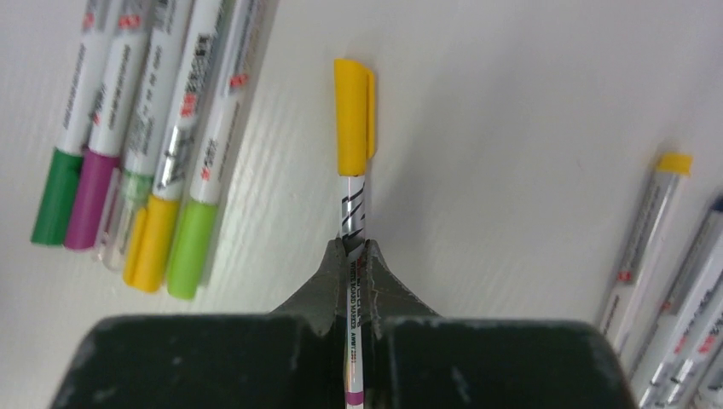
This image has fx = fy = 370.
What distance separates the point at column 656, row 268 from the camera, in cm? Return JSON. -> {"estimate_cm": 15.2}
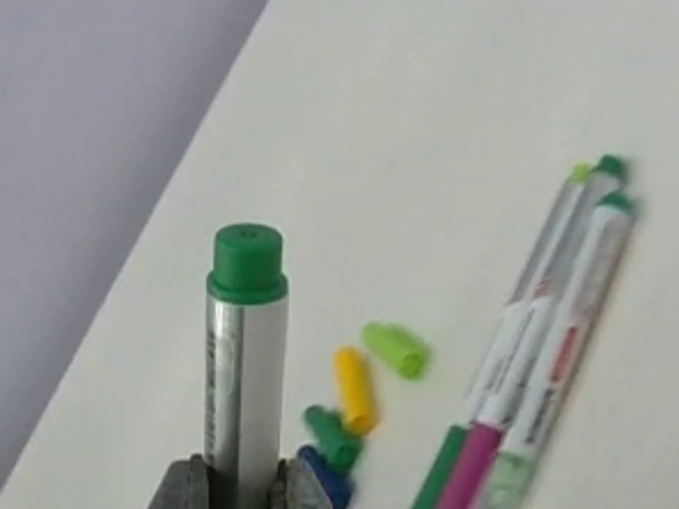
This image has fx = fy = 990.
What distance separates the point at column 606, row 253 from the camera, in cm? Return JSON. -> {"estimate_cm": 31.8}
